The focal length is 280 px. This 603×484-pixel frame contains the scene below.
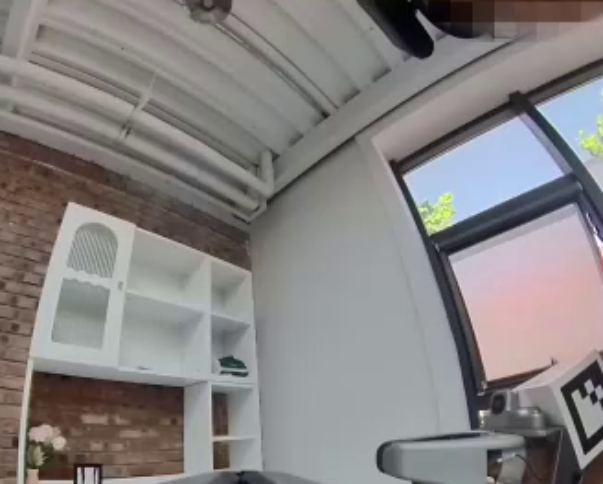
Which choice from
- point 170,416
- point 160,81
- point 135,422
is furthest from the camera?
point 160,81

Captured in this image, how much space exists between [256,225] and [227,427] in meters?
1.60

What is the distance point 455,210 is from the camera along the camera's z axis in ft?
5.74

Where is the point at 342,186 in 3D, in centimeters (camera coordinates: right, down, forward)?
(27.6, -36.9, 194.6)

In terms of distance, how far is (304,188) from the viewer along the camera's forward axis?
2.18m

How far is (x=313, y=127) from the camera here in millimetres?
2213

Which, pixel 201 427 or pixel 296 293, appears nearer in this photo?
pixel 201 427

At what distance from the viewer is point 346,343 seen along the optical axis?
1.43m

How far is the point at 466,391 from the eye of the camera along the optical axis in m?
1.15

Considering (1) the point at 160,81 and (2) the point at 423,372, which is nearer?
(2) the point at 423,372

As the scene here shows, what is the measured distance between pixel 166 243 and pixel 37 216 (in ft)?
2.40

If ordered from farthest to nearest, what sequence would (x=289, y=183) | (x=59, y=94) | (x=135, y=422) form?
(x=289, y=183), (x=59, y=94), (x=135, y=422)

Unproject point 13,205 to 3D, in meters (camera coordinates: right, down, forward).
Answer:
(-1.423, -0.312, 1.005)

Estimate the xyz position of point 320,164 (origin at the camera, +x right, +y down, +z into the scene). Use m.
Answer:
(0.149, -0.578, 2.177)

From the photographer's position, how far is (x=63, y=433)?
67.8 centimetres

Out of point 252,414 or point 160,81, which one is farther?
point 160,81

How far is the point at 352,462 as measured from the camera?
1.09 meters

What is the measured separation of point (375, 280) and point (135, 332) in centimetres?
127.5

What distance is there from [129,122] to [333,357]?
1.81 m

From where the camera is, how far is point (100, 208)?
1.42 m

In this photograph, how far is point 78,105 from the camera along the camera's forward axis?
50.90 inches

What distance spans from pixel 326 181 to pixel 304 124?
1.636 feet

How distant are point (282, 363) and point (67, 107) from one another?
1.97 meters
